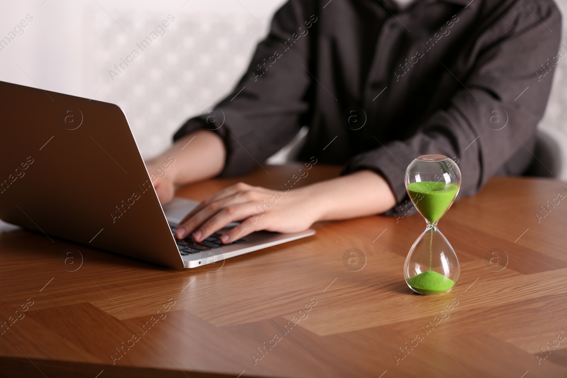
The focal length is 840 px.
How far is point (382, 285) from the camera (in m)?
0.744
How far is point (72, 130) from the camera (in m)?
0.730
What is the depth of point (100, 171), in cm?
74.1
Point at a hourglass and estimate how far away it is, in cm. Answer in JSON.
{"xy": [432, 243], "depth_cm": 72.6}
